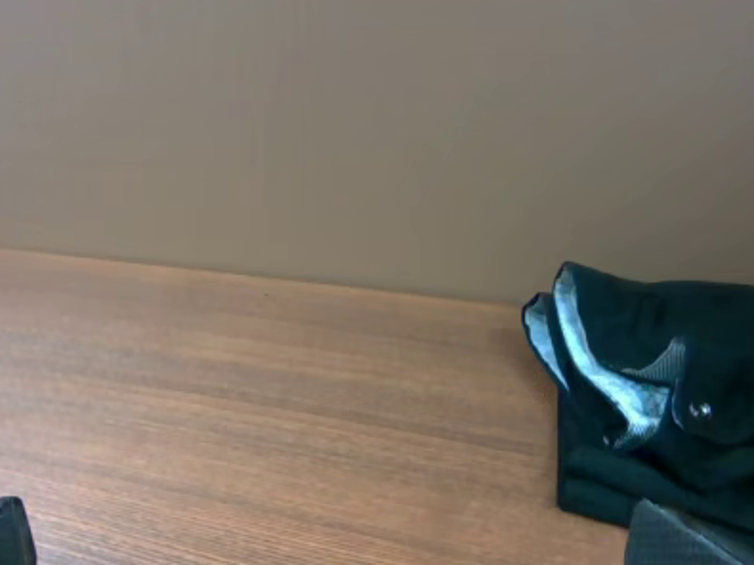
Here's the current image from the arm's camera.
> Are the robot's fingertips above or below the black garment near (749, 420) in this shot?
below
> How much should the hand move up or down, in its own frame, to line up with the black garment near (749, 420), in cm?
14.4 down
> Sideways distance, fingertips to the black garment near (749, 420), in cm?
24.0 to the right
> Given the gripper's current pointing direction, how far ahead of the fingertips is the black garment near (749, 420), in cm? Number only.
23.4
